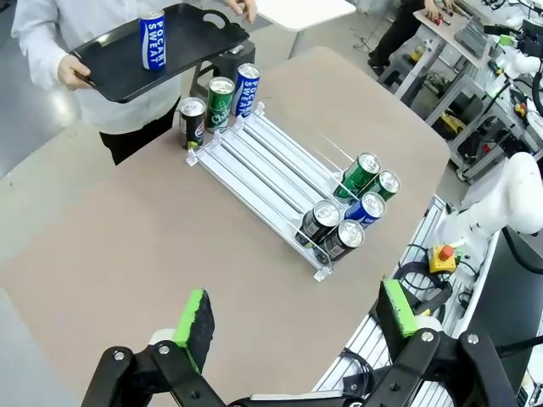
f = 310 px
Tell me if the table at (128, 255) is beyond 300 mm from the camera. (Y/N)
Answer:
Y.
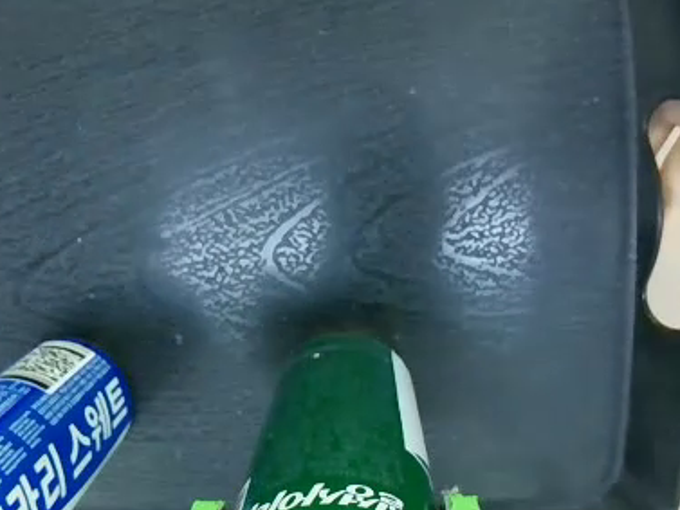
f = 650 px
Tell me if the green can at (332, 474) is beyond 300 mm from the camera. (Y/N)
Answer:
N.
